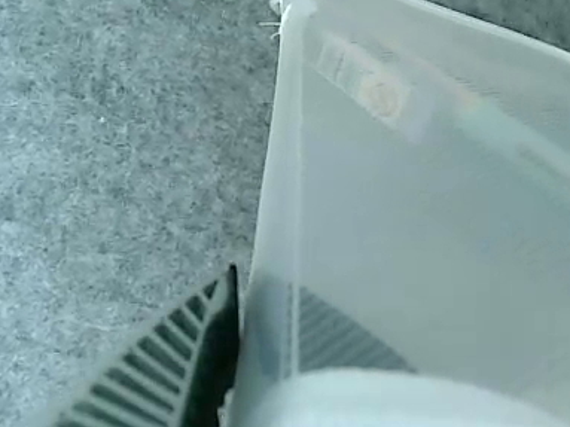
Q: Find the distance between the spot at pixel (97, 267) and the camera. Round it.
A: roughly 27 centimeters
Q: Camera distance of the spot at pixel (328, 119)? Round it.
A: roughly 20 centimeters
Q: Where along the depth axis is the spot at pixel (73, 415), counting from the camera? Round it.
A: roughly 7 centimeters
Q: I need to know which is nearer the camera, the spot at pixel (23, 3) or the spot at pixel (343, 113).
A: the spot at pixel (343, 113)
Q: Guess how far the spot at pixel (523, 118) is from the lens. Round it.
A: roughly 20 centimeters
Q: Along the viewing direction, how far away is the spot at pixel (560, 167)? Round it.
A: roughly 20 centimeters
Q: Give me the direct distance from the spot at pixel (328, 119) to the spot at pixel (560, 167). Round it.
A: roughly 7 centimeters
